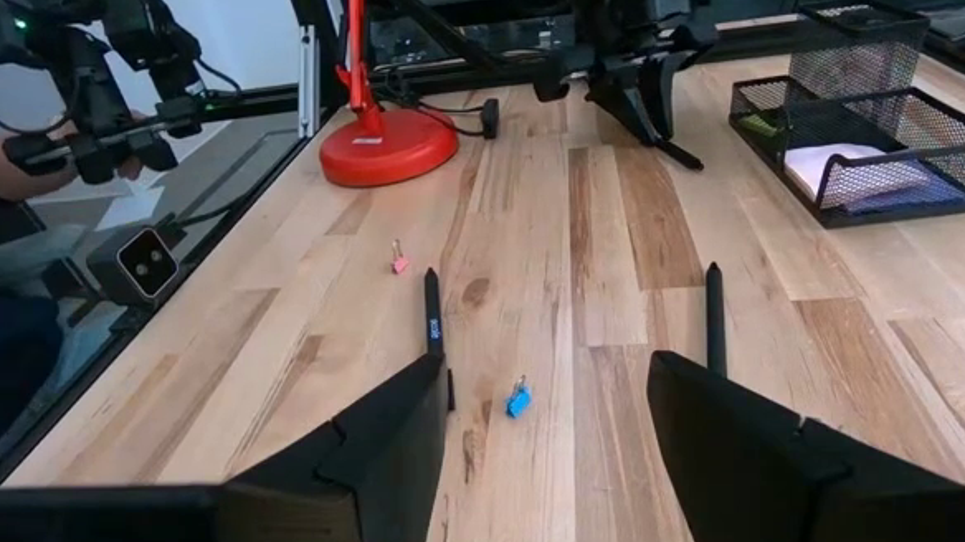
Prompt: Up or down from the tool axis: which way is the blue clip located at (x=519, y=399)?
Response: down

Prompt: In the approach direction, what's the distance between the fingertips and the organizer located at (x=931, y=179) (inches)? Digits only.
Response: 10.9

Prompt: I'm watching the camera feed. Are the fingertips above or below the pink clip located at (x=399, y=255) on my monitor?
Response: below

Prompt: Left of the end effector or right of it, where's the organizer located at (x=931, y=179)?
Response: right

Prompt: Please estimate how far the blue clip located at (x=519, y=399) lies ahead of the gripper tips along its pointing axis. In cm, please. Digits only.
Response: 15.2

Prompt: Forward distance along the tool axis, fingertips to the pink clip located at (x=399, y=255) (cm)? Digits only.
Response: 30.7

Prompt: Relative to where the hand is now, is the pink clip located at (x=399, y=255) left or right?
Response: left

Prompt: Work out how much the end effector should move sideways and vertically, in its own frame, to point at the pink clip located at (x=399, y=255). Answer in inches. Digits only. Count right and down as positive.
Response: -3.9, 2.9

